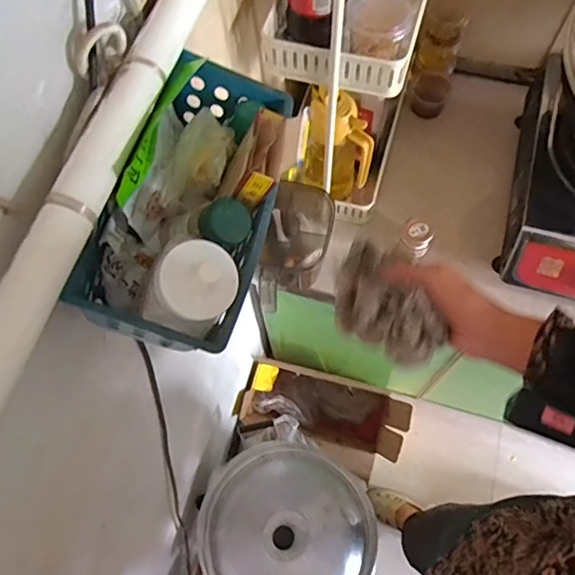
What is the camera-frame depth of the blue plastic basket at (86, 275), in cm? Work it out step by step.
Edge pixels: (247, 78), (136, 337)
Real span parallel to the image plane ≈ 22.9 cm
Span in pixels = sqrt((247 - 136)^2 + (337 - 78)^2) = 282 px
Focal length ≈ 520 px
Depth = focal length * real span / span in pixels = 520 * 22.9 / 282 = 42.2 cm
